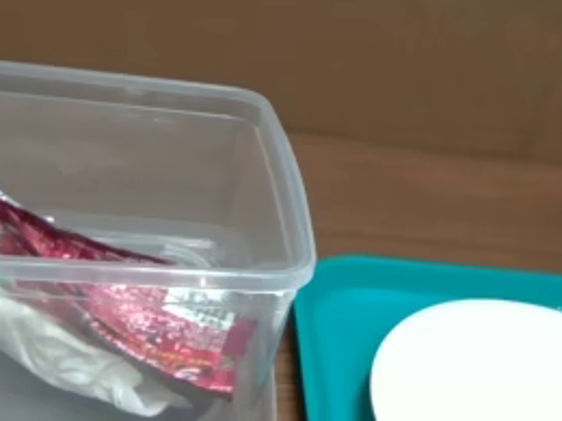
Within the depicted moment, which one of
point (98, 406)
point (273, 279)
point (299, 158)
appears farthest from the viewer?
point (299, 158)

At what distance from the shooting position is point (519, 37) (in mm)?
602

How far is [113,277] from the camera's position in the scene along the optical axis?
23.0 centimetres

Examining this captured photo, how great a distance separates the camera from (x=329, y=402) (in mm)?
342

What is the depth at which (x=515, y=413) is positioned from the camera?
1.143 feet

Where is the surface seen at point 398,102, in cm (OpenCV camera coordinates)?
(10.4, -9.5, 62.7)

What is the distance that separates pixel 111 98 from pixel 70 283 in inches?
6.99

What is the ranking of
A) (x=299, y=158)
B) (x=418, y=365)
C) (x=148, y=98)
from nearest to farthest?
(x=418, y=365) < (x=148, y=98) < (x=299, y=158)

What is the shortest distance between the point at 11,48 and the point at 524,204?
0.446 metres

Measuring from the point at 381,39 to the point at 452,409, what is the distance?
35.1 centimetres

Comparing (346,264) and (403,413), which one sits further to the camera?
(346,264)

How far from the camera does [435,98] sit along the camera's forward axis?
0.626 meters

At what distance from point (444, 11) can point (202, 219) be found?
11.71 inches

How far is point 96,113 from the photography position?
384 millimetres

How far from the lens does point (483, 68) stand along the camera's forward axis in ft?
2.018

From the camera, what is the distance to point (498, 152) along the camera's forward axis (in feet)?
2.156

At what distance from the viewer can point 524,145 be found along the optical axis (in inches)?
25.84

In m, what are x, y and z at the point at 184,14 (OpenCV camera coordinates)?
(-0.079, -0.161, 0.577)

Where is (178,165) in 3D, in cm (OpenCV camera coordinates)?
(-5.9, -2.6, 40.5)

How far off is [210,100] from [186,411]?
0.585 ft

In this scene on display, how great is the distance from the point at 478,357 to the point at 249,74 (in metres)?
0.330

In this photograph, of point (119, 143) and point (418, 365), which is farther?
point (119, 143)

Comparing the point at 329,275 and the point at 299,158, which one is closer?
the point at 329,275
